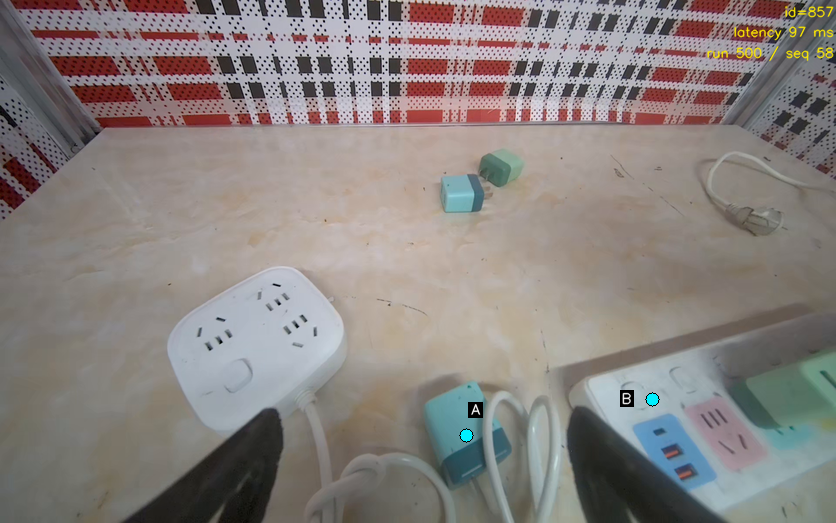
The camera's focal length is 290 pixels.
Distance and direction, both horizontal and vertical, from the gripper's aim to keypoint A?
Right: 0.027 m and down: 0.081 m
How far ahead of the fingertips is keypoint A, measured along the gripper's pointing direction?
0.052 m
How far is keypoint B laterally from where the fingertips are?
Right: 0.153 m
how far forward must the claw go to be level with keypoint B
0.072 m
